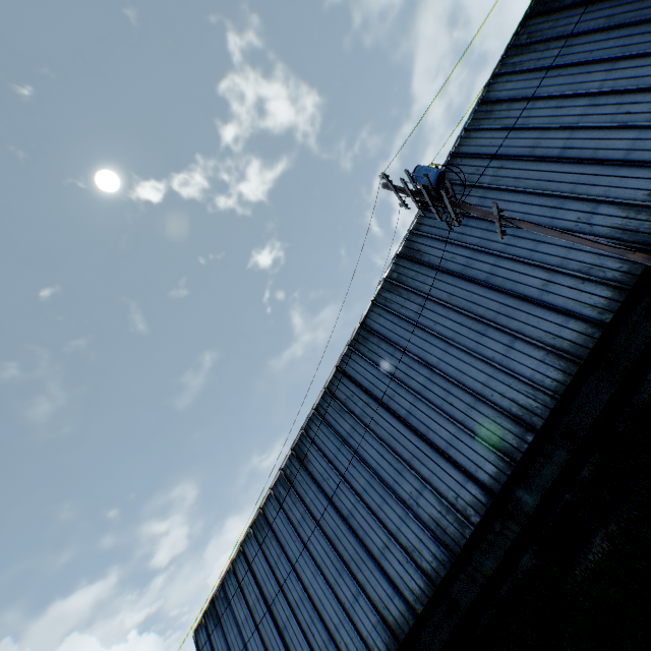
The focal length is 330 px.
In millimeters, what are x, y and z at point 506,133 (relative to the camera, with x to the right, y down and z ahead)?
(8559, -9089, 15430)

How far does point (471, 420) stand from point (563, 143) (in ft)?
39.8

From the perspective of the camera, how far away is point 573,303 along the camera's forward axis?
39.3 ft

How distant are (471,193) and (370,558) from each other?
1773 centimetres

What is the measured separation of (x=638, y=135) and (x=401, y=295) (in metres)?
10.6

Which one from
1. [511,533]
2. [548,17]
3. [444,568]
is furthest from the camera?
[548,17]

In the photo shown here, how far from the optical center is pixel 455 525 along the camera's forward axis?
1275 cm

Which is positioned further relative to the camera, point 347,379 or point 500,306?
point 347,379

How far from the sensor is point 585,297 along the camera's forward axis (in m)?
11.8

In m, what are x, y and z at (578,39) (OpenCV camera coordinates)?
(11.07, -12.54, 14.26)

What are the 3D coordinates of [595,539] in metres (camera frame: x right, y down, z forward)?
(7.32, 5.81, 8.83)

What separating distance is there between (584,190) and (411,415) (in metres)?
11.5

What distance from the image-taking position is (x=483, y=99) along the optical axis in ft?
54.9

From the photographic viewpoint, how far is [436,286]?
624 inches

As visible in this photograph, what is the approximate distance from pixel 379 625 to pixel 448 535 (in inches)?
201

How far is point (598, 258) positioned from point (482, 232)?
4555mm

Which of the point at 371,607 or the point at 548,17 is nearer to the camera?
the point at 371,607

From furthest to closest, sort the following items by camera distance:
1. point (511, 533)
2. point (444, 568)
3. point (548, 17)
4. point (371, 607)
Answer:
point (548, 17)
point (371, 607)
point (444, 568)
point (511, 533)

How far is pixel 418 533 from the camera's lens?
13586mm

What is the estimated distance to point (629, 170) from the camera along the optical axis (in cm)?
1184

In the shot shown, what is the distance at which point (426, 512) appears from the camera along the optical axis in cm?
1358

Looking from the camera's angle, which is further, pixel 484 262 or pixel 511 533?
pixel 484 262

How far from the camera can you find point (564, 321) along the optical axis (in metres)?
12.0
